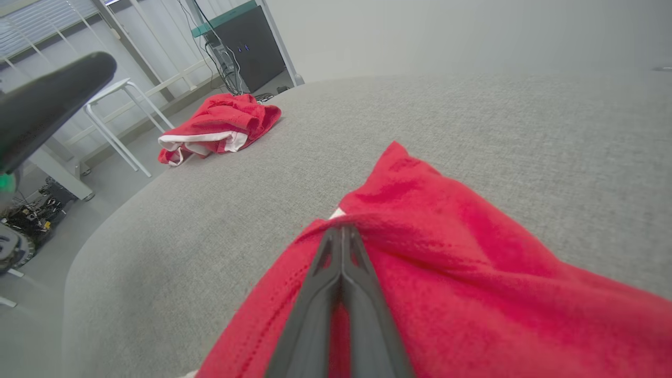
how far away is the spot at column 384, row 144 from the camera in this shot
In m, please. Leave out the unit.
0.21
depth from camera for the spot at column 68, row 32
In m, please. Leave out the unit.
1.96
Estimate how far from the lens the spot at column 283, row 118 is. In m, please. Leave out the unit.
0.34
